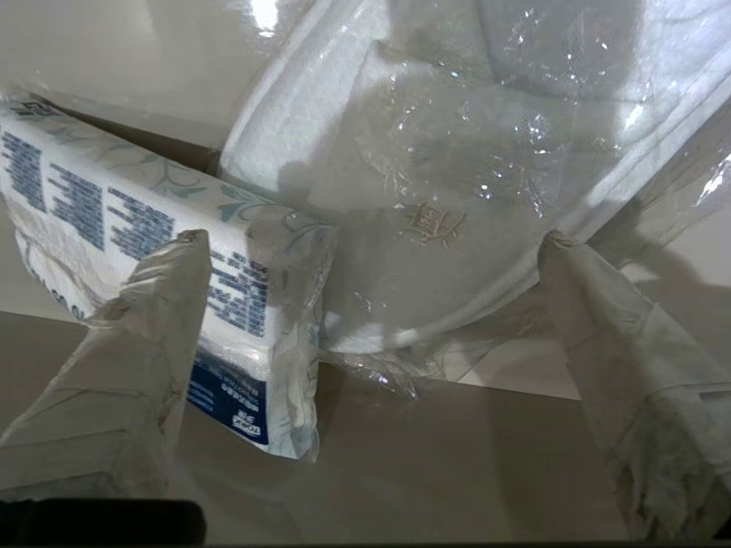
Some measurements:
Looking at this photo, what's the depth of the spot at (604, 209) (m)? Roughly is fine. Estimated at 0.17 metres.
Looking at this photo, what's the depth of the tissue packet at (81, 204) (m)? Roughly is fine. Estimated at 0.22 metres.
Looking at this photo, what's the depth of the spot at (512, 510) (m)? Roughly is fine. Estimated at 0.19 metres.
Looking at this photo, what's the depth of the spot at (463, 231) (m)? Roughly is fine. Estimated at 0.19 metres.
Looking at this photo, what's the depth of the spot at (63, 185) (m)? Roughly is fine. Estimated at 0.22 metres.
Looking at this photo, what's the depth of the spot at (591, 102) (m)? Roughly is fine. Estimated at 0.16 metres.
